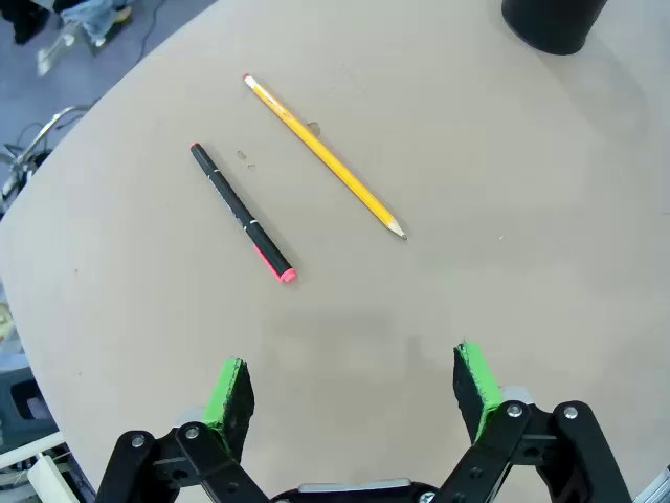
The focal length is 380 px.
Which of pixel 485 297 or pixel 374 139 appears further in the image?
pixel 374 139

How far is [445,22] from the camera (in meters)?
0.261

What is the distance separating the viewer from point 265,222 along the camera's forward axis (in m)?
0.266

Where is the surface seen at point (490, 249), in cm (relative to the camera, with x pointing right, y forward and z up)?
(10.3, 23.8, 0.4)

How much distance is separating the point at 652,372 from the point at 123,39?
2.175 metres

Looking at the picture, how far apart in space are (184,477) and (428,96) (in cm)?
26.9

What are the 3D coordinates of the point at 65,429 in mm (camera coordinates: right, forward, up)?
(-269, 282, -172)

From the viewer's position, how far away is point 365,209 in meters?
0.255

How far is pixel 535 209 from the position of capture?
0.235m

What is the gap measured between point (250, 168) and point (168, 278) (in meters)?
0.106

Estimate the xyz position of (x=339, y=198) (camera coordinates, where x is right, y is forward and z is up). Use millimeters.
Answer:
(4, 259, 40)

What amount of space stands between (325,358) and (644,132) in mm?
311

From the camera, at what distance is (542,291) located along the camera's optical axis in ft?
0.749

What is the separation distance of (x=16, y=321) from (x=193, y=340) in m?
0.247

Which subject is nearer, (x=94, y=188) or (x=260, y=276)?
(x=260, y=276)

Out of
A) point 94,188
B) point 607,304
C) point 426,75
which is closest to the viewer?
point 607,304

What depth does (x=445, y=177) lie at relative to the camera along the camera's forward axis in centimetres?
24.8

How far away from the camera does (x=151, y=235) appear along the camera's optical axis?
0.283 m

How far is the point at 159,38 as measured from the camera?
142.5cm

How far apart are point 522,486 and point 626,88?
326 millimetres

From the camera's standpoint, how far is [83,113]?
146.9 centimetres

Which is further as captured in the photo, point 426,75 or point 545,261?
point 426,75

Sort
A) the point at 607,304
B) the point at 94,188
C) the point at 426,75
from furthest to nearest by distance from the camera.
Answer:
the point at 94,188 → the point at 426,75 → the point at 607,304
